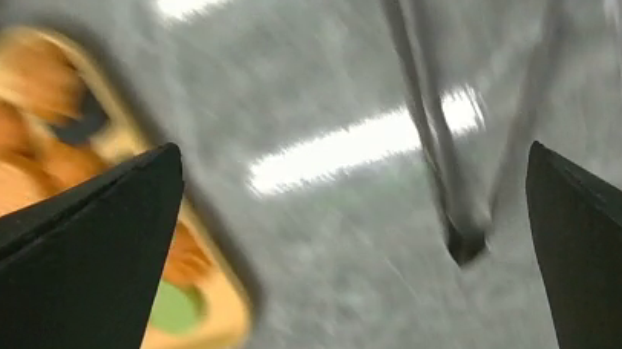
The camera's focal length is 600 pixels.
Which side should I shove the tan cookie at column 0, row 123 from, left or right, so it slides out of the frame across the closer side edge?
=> Right
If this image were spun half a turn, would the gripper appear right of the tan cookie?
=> No
